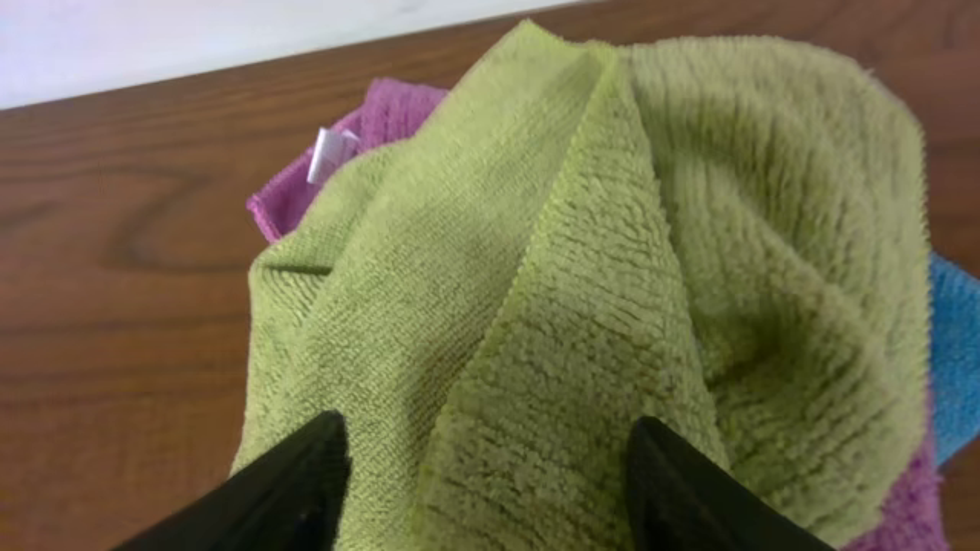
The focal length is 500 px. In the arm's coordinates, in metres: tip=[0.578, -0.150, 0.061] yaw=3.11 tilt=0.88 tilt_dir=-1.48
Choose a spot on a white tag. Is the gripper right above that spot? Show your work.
White tag: at (334, 146)
Going straight down, the gripper lands at: (484, 455)
Gap right in the picture ≈ -0.066 m
Gap up in the picture ≈ 0.116 m
Picture right, in the arm's axes = (cos(yaw), sin(yaw)) = (cos(3.11), sin(3.11)) = (-1.000, 0.032)
Picture up, in the arm's axes = (-sin(yaw), cos(yaw)) = (-0.032, -1.000)
Move = gap right * picture right + gap up * picture up = -0.066 * (-1.000, 0.032) + 0.116 * (-0.032, -1.000) = (0.062, -0.118) m
Goal = tip + move = (0.578, -0.150) + (0.062, -0.118) = (0.640, -0.268) m
Distance to move = sqrt(0.062^2 + (-0.118)^2) = 0.133 m
Lined up (within 0.02 m)? 0.133 >= 0.02, so no
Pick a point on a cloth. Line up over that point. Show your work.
Cloth: at (712, 311)
Going straight down, the gripper lands at: (484, 455)
Gap right in the picture ≈ 0.046 m
Gap up in the picture ≈ 0.026 m
Picture right, in the arm's axes = (cos(yaw), sin(yaw)) = (cos(3.11), sin(3.11)) = (-1.000, 0.032)
Picture up, in the arm's axes = (-sin(yaw), cos(yaw)) = (-0.032, -1.000)
Move = gap right * picture right + gap up * picture up = 0.046 * (-1.000, 0.032) + 0.026 * (-0.032, -1.000) = (-0.047, -0.025) m
Goal = tip + move = (0.578, -0.150) + (-0.047, -0.025) = (0.531, -0.175) m
Distance to move = sqrt((-0.047)^2 + (-0.025)^2) = 0.053 m
Lined up before the move (within 0.02 m)? 0.053 >= 0.02, so no
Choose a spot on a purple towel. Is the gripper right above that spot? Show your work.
Purple towel: at (389, 117)
Going straight down, the gripper lands at: (484, 455)
Gap right in the picture ≈ -0.043 m
Gap up in the picture ≈ 0.126 m
Picture right, in the arm's axes = (cos(yaw), sin(yaw)) = (cos(3.11), sin(3.11)) = (-1.000, 0.032)
Picture up, in the arm's axes = (-sin(yaw), cos(yaw)) = (-0.032, -1.000)
Move = gap right * picture right + gap up * picture up = -0.043 * (-1.000, 0.032) + 0.126 * (-0.032, -1.000) = (0.039, -0.127) m
Goal = tip + move = (0.578, -0.150) + (0.039, -0.127) = (0.617, -0.277) m
Distance to move = sqrt(0.039^2 + (-0.127)^2) = 0.133 m
Lined up (within 0.02 m)? 0.133 >= 0.02, so no
